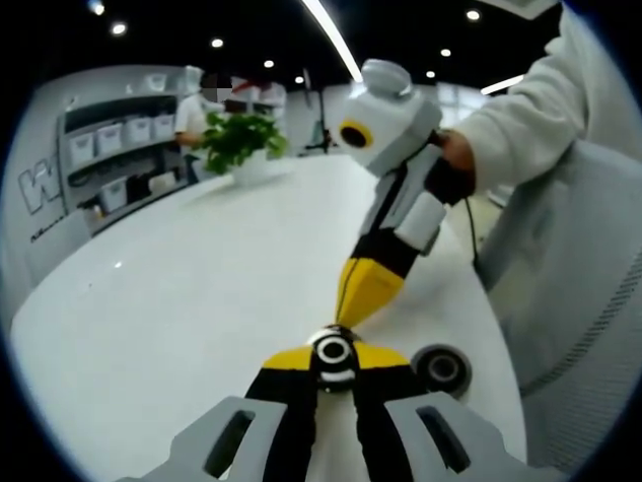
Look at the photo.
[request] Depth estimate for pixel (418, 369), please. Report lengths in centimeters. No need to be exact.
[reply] 10
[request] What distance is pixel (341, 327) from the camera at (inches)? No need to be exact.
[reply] 6
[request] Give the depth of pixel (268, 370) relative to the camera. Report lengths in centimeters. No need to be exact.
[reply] 8
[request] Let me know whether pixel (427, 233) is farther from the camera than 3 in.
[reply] yes
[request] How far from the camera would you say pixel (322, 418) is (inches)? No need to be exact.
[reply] 4
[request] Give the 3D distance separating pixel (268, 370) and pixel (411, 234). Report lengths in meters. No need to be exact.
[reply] 0.11
